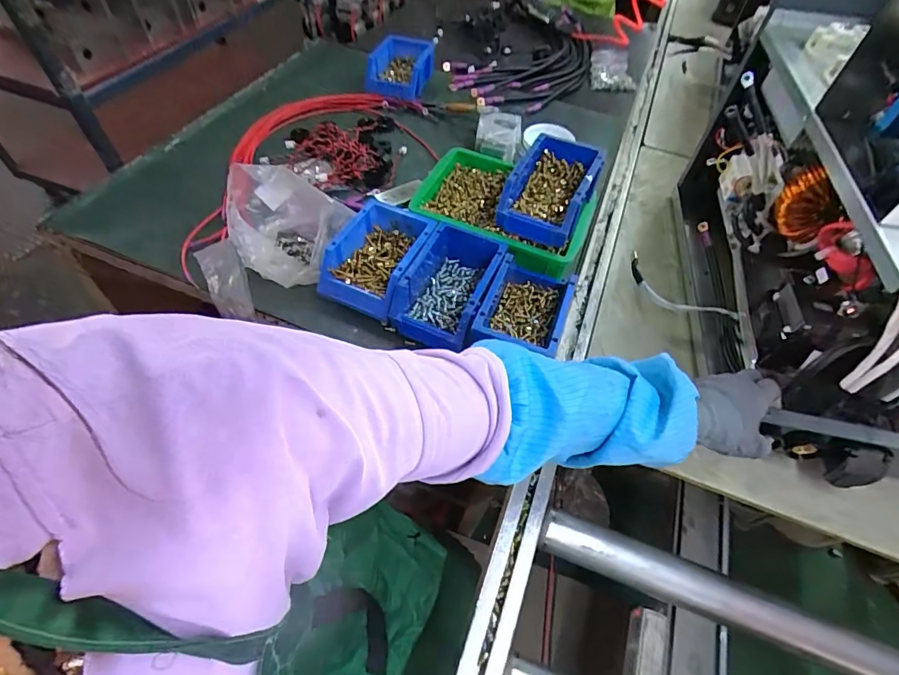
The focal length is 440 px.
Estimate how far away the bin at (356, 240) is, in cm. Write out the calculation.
Edge pixels: (396, 206), (347, 306)
Physical span: about 15.6 cm
Span in the image = sqrt((396 - 347)^2 + (306 - 206)^2) = 111 px
Distance from the camera = focal length * physical span / span in the image = 440 * 15.6 / 111 = 61.8 cm
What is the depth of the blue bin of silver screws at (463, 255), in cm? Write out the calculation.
Edge pixels: (466, 231), (417, 343)
Physical span: about 16.7 cm
Span in the image = sqrt((466 - 417)^2 + (343 - 231)^2) = 122 px
Distance from the camera = focal length * physical span / span in the image = 440 * 16.7 / 122 = 60.2 cm
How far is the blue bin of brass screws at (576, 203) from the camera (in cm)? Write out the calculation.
Edge pixels: (567, 141), (527, 240)
Physical span: about 15.1 cm
Span in the image = sqrt((567 - 527)^2 + (240 - 141)^2) = 107 px
Distance from the camera = focal length * physical span / span in the image = 440 * 15.1 / 107 = 62.1 cm
